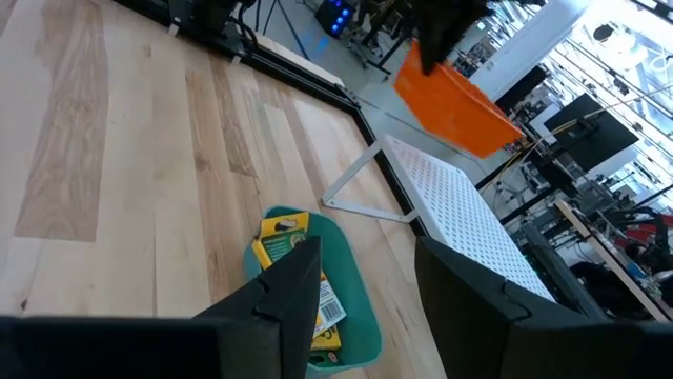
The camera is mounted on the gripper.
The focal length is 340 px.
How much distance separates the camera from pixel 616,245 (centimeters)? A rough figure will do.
That's 257 cm.
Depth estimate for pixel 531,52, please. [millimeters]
That's 4382 mm.
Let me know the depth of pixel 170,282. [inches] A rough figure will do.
Pixel 170,282 sits about 11 in away.
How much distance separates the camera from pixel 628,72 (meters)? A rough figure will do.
Looks like 4.05 m.
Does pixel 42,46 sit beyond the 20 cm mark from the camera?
yep
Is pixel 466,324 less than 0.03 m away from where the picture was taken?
nope
